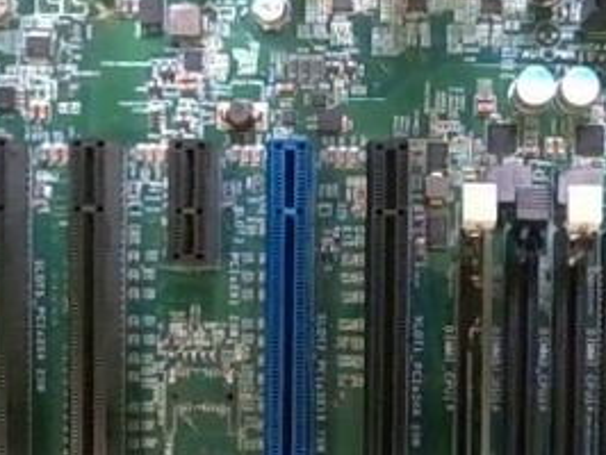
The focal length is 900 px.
Locate a white end clip with one point. (477, 208)
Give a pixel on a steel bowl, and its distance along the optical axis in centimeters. This image doesn't seem to have a steel bowl in it.
